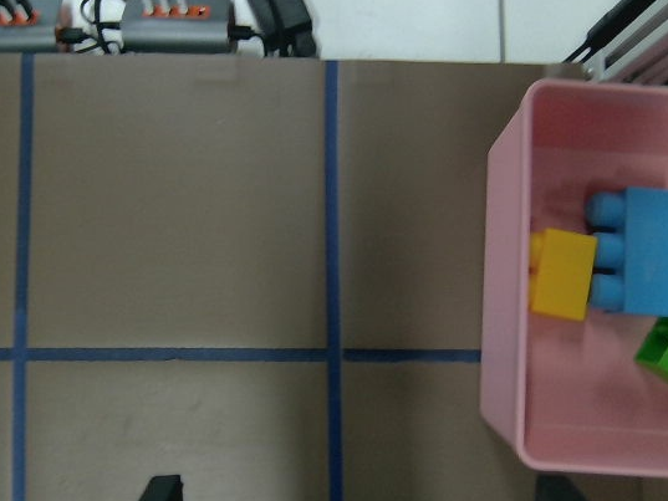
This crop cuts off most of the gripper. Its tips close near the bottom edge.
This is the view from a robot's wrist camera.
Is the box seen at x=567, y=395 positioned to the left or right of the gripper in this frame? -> Easy: right.
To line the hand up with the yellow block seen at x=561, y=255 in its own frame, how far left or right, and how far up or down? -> Shift 16.2 centimetres to the right and 4.4 centimetres up.
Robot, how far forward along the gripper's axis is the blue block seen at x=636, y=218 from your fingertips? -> 27.3 centimetres.
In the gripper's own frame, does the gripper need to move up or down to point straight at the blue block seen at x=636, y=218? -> In the tool frame, the vertical direction toward the blue block seen at x=636, y=218 is up.
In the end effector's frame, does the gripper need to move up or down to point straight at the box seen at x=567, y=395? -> In the gripper frame, pointing straight at the box seen at x=567, y=395 requires the gripper to move down.
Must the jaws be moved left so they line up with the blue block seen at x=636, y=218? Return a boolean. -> False
